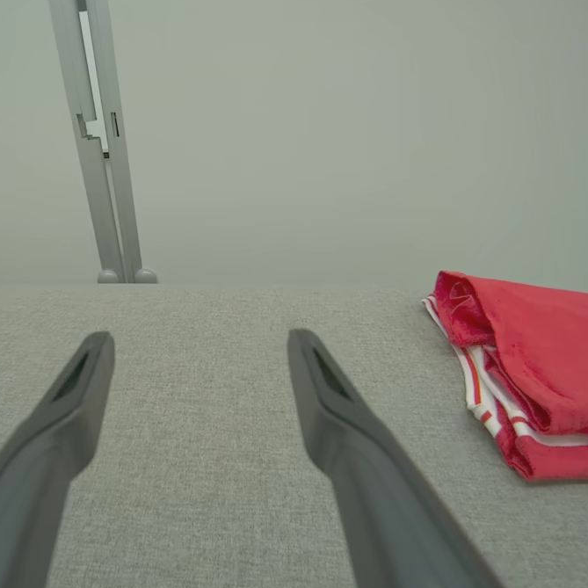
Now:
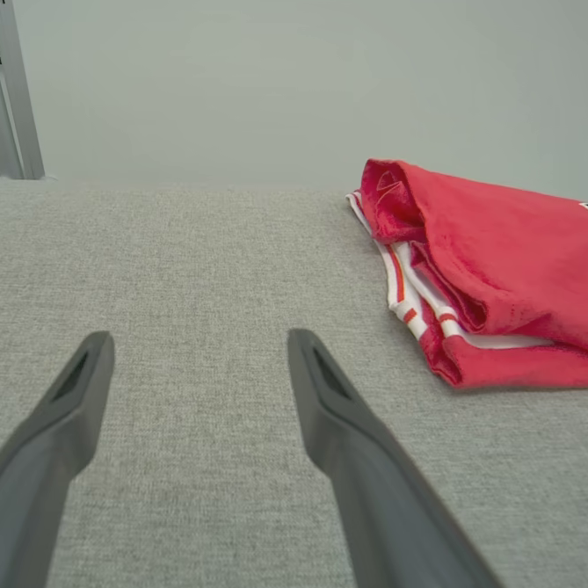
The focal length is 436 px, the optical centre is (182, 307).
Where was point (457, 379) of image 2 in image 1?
[529, 472]
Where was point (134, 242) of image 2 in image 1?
[243, 345]
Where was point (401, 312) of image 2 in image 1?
[478, 413]
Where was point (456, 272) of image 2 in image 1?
[524, 378]
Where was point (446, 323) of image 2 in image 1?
[517, 424]
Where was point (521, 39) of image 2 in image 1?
[582, 135]
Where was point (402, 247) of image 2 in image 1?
[477, 351]
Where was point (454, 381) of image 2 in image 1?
[527, 474]
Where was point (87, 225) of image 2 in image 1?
[203, 330]
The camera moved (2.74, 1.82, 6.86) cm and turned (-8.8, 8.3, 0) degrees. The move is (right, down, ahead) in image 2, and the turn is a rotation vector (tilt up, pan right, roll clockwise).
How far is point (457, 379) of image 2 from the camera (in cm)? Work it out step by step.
In image 1: (529, 472)
Lens distortion: too large to triangulate
Depth by eye: about 17.9 cm
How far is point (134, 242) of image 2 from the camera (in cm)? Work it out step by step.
In image 1: (243, 345)
Lens distortion: small
Corrected for the turn = (243, 345) rotated by (8.8, -8.3, 0) degrees = (179, 278)
Shift in x = 179 - 134 = 45 px
Pixels from centre = 179 - 182 = -3 px
Depth = (focal length * move right - pixels from centre * move ahead) / shift = (436 * 2.74 - (-3) * 6.86) / 45 = (1194.64 - (-20.58)) / 45 = 1215.22 / 45 = 27.0 cm
